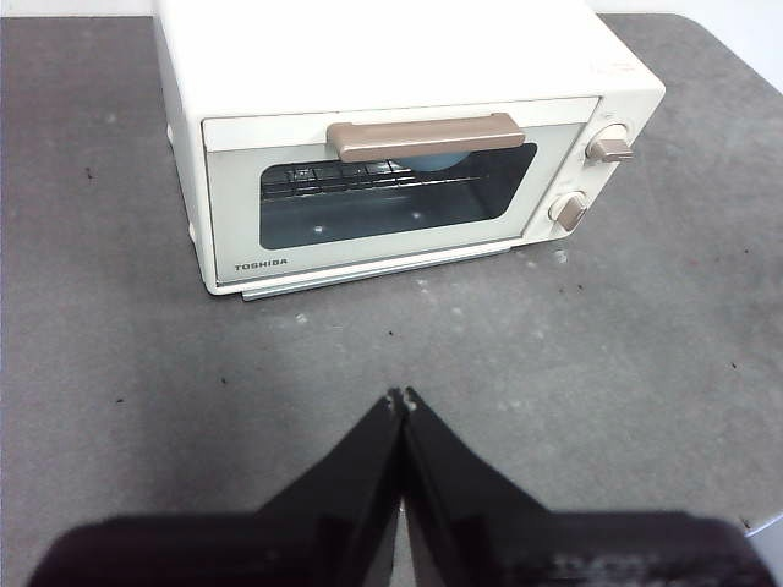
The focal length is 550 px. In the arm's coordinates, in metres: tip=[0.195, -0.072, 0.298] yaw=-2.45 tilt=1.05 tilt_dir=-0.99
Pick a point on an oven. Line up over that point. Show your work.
Oven: pixel (392, 147)
Where the gripper would land: below the image
Error right in the image ≈ 0.013 m
Error up in the image ≈ 0.235 m
Image right, in the arm's axes = (cos(yaw), sin(yaw)) = (cos(-2.45), sin(-2.45)) = (-0.770, -0.638)
Image up, in the arm's axes = (-sin(yaw), cos(yaw)) = (0.638, -0.770)
Move = error right × image right + error up × image up = 0.013 × (-0.770, -0.638) + 0.235 × (0.638, -0.770) = (0.140, -0.189) m
Goal = tip + move = (0.195, -0.072) + (0.140, -0.189) = (0.335, -0.261) m
Length of the move = √(0.140² + (-0.189)²) = 0.235 m
Lined up already (within 0.02 m)? 0.235 ≥ 0.02, so no
